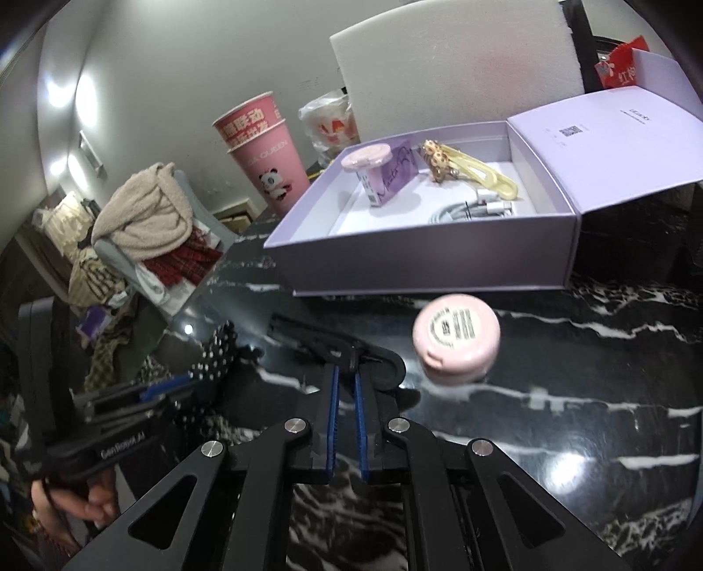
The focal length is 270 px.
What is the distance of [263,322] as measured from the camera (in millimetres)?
235

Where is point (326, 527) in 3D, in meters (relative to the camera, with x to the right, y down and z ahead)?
(-0.010, 0.118, 0.103)

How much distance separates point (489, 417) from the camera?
114mm

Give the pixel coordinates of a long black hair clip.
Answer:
(333, 346)

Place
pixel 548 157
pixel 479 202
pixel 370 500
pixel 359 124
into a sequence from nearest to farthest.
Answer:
pixel 370 500 < pixel 548 157 < pixel 479 202 < pixel 359 124

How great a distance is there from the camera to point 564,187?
11.4 cm

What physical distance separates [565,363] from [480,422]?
60 mm

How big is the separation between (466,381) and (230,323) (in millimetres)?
183

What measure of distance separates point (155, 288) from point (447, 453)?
0.899 m

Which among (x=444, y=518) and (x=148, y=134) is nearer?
(x=444, y=518)

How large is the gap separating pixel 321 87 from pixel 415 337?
642 mm

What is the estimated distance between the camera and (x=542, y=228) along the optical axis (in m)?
0.114

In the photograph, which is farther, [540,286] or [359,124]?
[359,124]

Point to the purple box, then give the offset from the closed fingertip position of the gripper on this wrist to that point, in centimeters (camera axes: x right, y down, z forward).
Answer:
(421, 259), offset (4.5, -6.1, 3.3)

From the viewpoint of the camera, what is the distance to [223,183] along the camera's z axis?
89.5 cm

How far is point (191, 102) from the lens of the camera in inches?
24.65

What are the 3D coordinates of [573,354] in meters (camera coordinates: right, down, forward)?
(0.127, 0.031, 0.110)

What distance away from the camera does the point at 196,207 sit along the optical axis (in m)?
0.835

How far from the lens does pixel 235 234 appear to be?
0.942m
